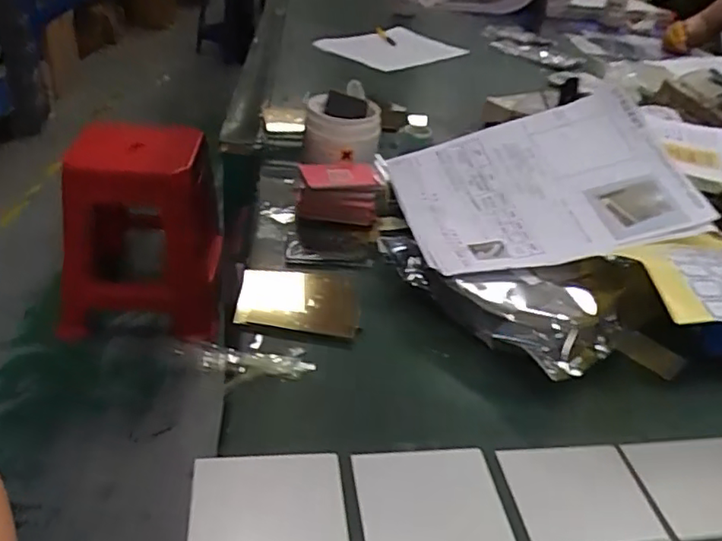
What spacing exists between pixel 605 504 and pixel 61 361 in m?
1.278

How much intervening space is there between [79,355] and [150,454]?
343 millimetres

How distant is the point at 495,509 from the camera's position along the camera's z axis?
0.410 meters

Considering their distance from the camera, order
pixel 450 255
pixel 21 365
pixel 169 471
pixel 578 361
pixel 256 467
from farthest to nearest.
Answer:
pixel 21 365 → pixel 169 471 → pixel 450 255 → pixel 578 361 → pixel 256 467

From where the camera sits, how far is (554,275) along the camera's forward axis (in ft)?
1.924

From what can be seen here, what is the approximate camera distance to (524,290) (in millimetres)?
554

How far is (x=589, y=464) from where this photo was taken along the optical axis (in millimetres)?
453

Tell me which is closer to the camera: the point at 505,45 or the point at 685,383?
the point at 685,383

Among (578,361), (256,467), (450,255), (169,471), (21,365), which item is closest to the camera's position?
(256,467)

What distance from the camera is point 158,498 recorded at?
1131mm

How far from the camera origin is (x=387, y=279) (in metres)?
0.603

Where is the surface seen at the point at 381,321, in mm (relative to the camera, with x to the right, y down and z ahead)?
(20, 49, 583)

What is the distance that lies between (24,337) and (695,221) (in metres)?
1.394

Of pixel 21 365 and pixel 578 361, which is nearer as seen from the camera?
pixel 578 361

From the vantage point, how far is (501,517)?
0.405 meters

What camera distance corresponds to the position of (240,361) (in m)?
0.500

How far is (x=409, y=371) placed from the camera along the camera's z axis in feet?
1.687

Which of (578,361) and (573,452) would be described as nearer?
(573,452)

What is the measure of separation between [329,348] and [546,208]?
0.275 metres

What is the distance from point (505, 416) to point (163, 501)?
34.56 inches

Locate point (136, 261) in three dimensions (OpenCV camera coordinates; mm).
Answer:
(-648, -25, 1725)

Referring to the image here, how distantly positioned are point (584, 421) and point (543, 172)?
10.96 inches

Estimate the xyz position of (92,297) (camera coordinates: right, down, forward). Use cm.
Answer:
(-71.3, 7.2, 158.5)
